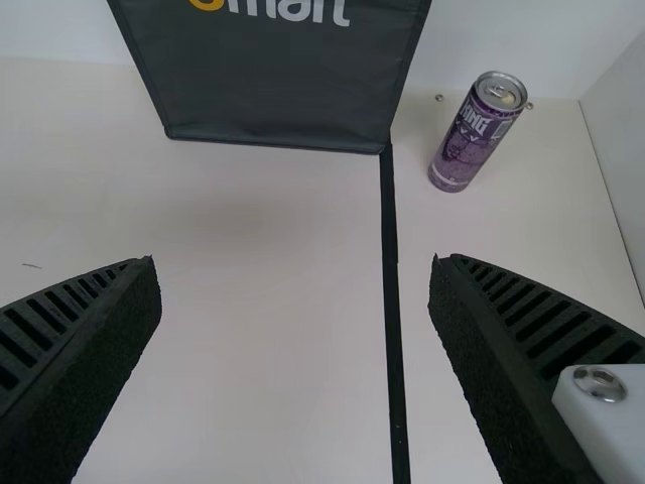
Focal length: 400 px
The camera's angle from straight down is 25 degrees.
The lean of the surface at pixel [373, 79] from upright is 2 degrees.
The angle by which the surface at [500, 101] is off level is 3 degrees.
